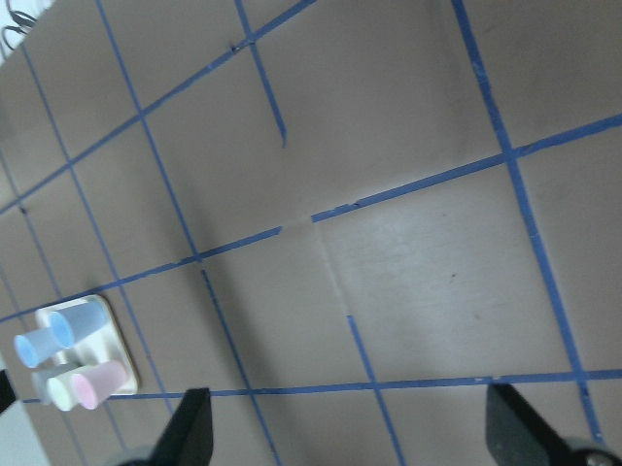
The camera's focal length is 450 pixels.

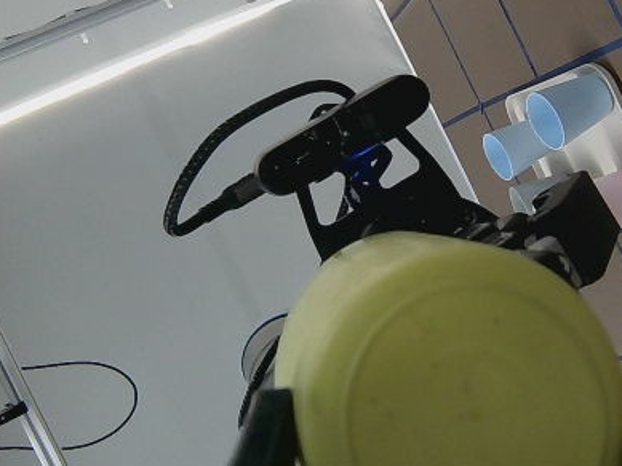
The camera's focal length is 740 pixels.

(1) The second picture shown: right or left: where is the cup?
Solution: right
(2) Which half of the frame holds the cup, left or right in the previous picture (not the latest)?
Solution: left
